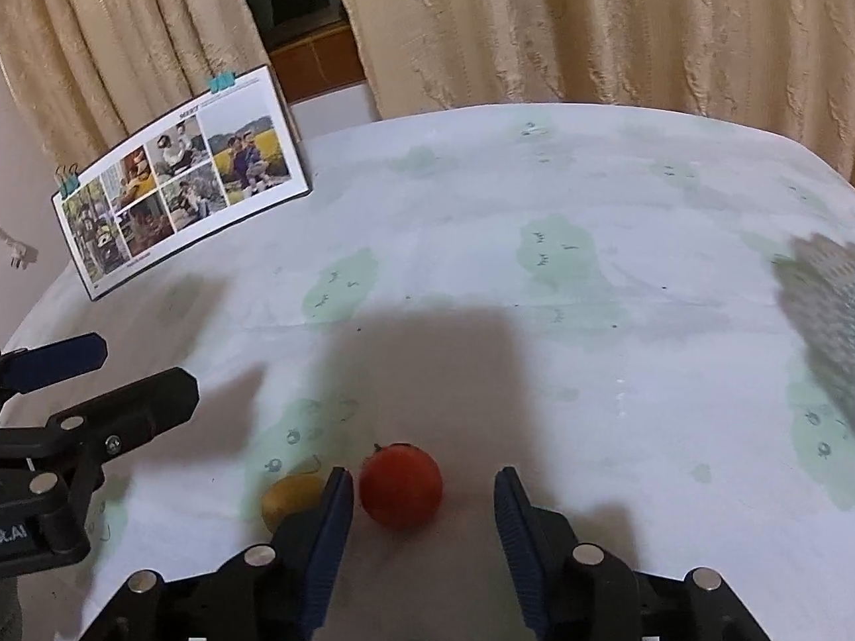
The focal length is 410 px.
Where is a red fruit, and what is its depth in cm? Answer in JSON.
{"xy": [400, 485], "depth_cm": 12.3}
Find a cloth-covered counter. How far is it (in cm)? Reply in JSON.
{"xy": [557, 407], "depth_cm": 14.6}
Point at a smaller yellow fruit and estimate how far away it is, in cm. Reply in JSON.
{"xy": [291, 498], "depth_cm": 12.3}
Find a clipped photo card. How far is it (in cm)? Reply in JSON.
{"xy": [180, 175], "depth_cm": 32.5}
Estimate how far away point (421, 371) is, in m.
0.174
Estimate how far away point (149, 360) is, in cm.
23.8
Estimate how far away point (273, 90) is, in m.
0.305
